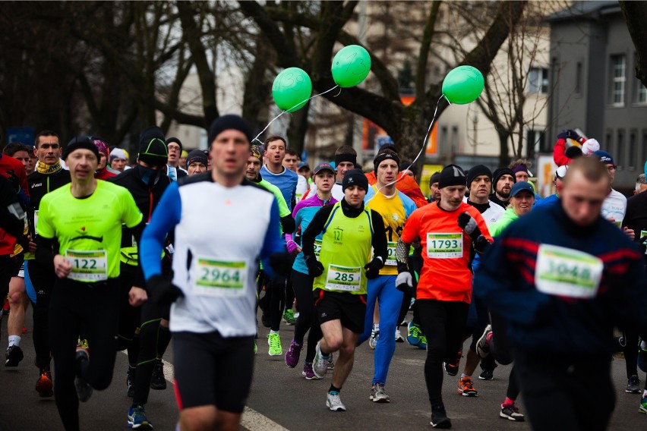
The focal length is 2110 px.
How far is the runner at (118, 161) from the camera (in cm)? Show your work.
Opposite edges: (119, 148), (119, 172)
Real span ≈ 32.5 cm
Span in pixels = 172 - 148 = 24 px
Distance from the camera = focal length * real span / span in pixels = 2110 * 32.5 / 24 = 2857.3 cm
